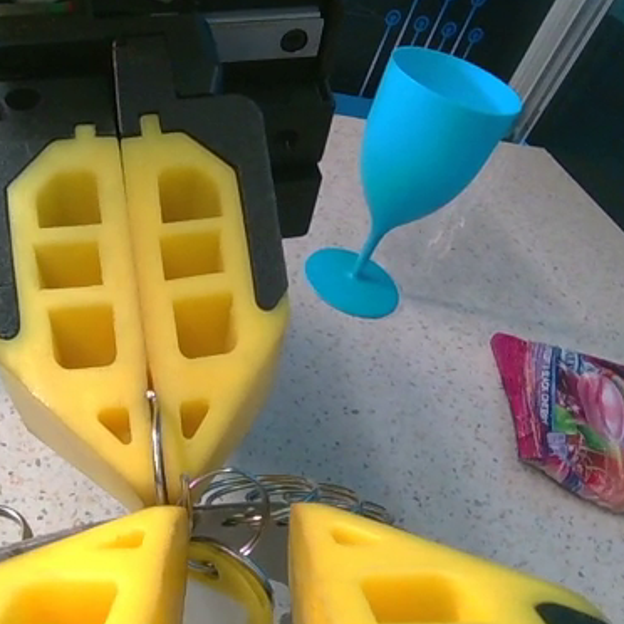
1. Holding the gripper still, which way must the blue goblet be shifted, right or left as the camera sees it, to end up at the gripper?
left
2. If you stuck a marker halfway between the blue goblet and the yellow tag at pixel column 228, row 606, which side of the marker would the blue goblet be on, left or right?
right
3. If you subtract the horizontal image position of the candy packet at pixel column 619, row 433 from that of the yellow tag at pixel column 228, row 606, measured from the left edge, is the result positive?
no
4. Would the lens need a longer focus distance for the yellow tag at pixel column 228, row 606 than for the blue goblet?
no
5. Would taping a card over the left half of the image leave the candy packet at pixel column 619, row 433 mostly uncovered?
yes
